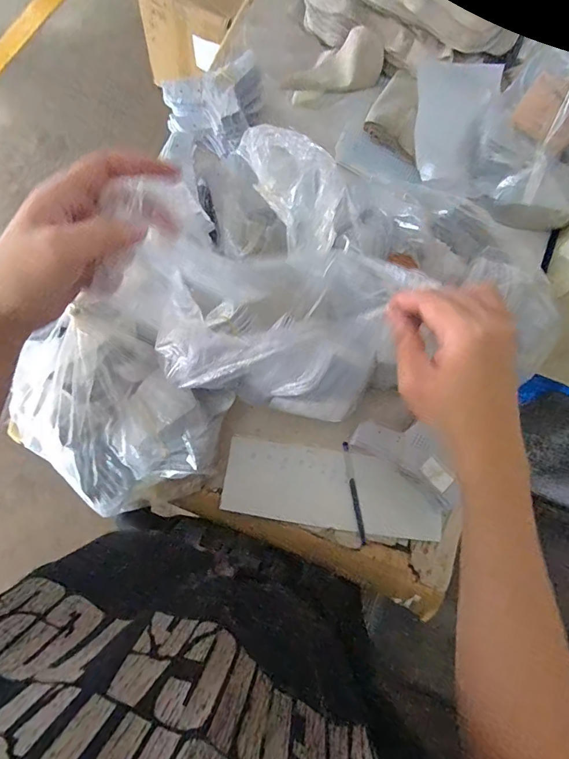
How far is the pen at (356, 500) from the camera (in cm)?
56.4
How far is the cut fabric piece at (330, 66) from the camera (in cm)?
68.6
